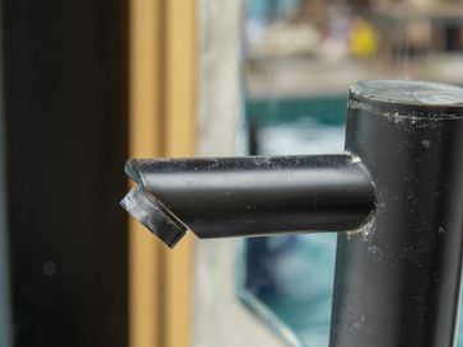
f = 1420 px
### Determine whether point <431, 324> is positioned at a distance of less than 0.9m from the camera. Return a boolean.
true

### How far is the faucet top cap located at <415, 98> from where the picture was taken? I need it in m. Roughly is fine.
0.54m

### Find the depth of point <421, 329>. I need it in m. Roughly is fine.
0.55m

### What is the depth value of the faucet spout? I need it in m. Roughly is fine.
0.52m

### Distance from point <431, 324> to the faucet spout located at <249, 195>? I need it in m. Roughly is fine.
0.09m

### Determine the distance from point <421, 329> to the faucet top cap located at <415, 98>. I need it in m. Roughly is fine.
0.09m

